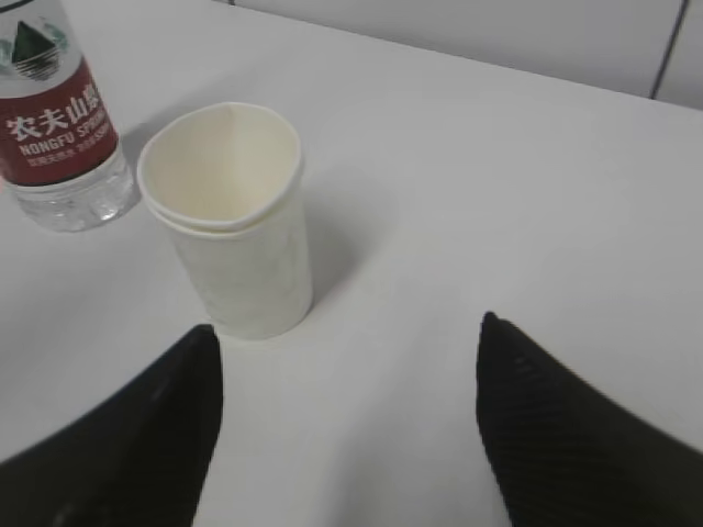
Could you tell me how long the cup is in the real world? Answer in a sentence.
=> The true length of the cup, not its pixel size, is 10.7 centimetres.
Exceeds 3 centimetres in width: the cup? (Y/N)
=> Y
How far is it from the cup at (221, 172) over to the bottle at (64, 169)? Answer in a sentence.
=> The actual distance between the cup at (221, 172) and the bottle at (64, 169) is close to 10.5 centimetres.
